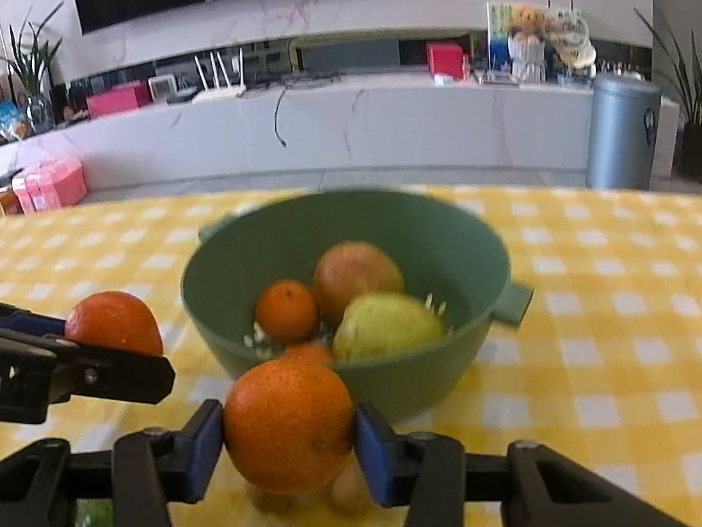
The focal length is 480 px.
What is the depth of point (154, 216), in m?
0.574
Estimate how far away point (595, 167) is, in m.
1.352
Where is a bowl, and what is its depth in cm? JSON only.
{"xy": [444, 250], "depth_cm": 33.0}
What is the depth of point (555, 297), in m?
0.343
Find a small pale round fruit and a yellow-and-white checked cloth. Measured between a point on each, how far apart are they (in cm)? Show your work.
Small pale round fruit: at (380, 322), depth ≈ 26.0 cm
Yellow-and-white checked cloth: at (657, 357), depth ≈ 26.8 cm
Offset in the image plane ≈ 21.7 cm
Depth offset = 26.8 - 26.0 = 0.8 cm
Straight-line distance = √(offset in the image plane² + depth offset²) = √(21.7² + 0.8²) = 21.7 cm
